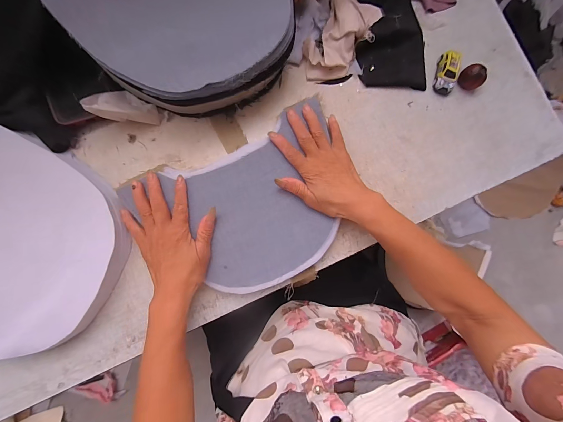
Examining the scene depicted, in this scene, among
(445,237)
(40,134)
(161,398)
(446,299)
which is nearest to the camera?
(161,398)

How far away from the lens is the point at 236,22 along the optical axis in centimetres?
33.9

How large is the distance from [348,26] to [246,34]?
0.16 meters

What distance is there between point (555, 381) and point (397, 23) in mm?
475

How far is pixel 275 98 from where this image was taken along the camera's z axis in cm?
40.9

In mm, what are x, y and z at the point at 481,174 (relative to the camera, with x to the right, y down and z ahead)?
(308, -56, 410)

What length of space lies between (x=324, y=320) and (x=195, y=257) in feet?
0.77

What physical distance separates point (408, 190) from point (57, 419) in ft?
3.52

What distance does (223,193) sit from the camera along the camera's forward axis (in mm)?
362

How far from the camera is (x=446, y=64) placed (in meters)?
0.41

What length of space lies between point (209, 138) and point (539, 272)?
1.11 metres

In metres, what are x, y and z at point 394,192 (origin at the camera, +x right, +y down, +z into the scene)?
(0.171, -0.028, 0.404)

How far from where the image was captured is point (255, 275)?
0.35 metres

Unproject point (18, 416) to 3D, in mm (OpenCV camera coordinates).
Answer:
(-692, 541, 700)

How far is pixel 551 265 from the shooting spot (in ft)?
2.84

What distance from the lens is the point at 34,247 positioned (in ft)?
1.10

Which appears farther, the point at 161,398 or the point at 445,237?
the point at 445,237

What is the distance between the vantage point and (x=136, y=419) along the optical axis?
0.946ft

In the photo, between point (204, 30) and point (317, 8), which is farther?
point (317, 8)

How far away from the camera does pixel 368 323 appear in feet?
1.39

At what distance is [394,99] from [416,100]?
3.5 cm

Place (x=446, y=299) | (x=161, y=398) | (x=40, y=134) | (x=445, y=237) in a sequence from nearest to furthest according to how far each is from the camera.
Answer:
(x=161, y=398)
(x=446, y=299)
(x=40, y=134)
(x=445, y=237)
